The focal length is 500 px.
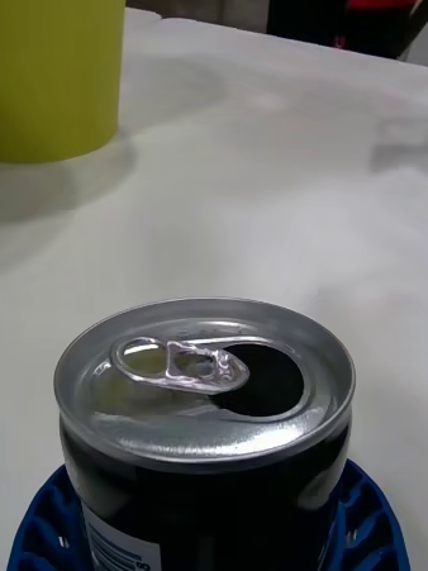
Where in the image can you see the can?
(205, 447)

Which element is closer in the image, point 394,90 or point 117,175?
point 117,175

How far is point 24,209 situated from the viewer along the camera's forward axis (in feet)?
1.178

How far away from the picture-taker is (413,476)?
220 millimetres

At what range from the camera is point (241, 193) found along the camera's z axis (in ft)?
1.329

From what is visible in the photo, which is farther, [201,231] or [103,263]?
[201,231]

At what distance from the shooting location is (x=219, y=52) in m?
0.710

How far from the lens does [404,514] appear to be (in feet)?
0.675

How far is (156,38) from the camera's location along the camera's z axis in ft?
2.422

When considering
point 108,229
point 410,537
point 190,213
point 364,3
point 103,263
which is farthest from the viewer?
point 364,3

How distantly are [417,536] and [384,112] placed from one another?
50.8 centimetres

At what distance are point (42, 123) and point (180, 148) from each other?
0.404 feet

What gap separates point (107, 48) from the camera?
0.395 meters

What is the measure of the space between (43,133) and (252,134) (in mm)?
203

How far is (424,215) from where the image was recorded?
405 mm

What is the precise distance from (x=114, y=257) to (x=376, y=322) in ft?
0.556

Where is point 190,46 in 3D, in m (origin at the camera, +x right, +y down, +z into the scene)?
(-0.034, -0.347, 0.725)

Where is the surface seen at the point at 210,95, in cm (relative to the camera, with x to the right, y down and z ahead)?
(-0.4, -21.8, 57.5)
